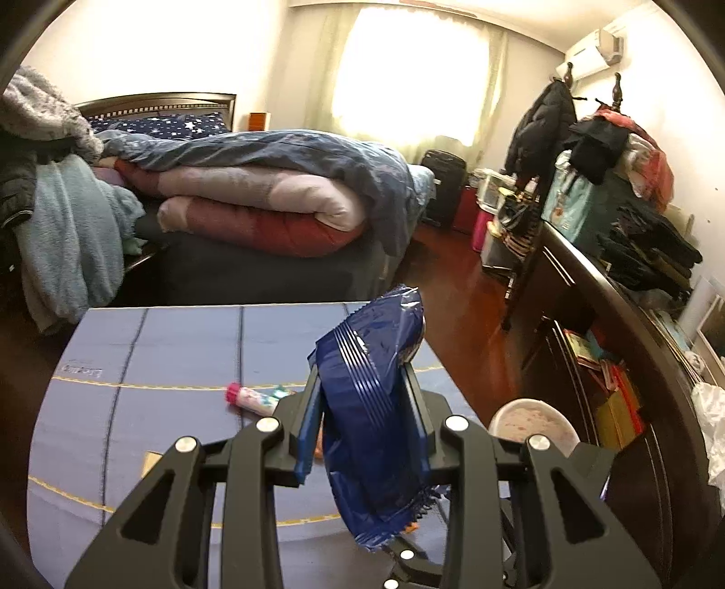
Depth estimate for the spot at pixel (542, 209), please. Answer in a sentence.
Its depth is about 1.43 m.

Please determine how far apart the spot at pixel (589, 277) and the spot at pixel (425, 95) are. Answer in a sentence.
I'd say 2.65 m.

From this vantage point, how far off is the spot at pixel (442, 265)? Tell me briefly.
1.98 m from the camera.

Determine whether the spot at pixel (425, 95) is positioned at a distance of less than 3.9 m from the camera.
yes

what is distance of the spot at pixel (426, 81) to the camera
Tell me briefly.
Estimated at 2.22 m.

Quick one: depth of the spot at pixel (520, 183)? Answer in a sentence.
That's 1.45 m.

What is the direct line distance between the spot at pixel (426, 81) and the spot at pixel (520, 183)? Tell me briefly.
~1.79 m

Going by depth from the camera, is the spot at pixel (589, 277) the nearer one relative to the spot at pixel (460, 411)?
no

